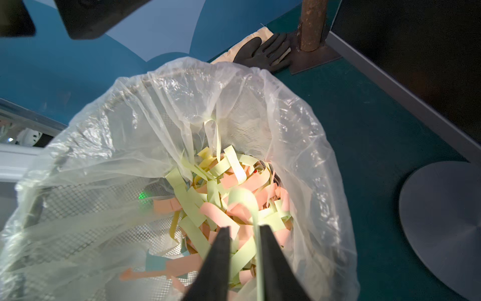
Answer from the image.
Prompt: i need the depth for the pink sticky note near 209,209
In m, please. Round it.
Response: Around 0.27 m

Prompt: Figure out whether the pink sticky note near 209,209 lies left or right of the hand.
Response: Left

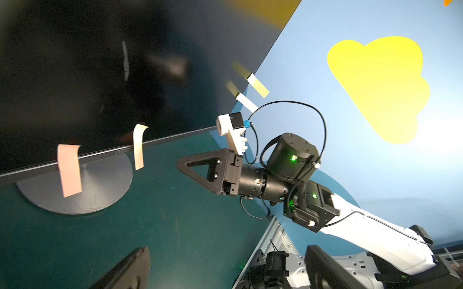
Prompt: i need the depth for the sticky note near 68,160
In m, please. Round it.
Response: Around 0.19 m

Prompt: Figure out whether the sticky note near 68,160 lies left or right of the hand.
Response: Left

